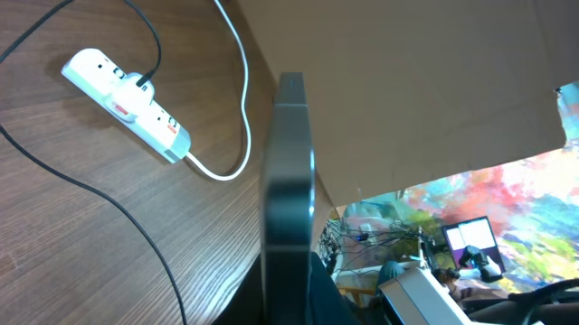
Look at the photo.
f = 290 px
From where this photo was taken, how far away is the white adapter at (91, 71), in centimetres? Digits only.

40.4

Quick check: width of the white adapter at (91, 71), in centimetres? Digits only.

7.4

